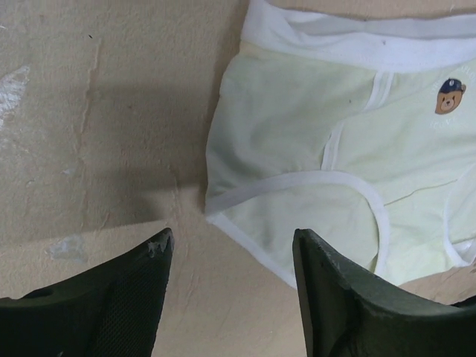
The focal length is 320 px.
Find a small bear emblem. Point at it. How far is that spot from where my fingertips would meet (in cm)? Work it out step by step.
Where the fingertips would meet: pixel (240, 235), depth: about 14.8 cm
Small bear emblem: pixel (452, 89), depth: about 19.1 cm
Forward = object depth - fingertip depth = 19.1 - 14.8 = 4.3 cm
Right of the fingertips: about 12.6 cm
Down from the fingertips: about -8.1 cm
Distance = sqrt(forward^2 + right^2 + down^2) = sqrt(4.3^2 + 12.6^2 + (-8.1)^2) = 15.6 cm
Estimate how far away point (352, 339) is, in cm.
8.0
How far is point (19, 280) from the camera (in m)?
0.15
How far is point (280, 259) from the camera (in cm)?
21.0
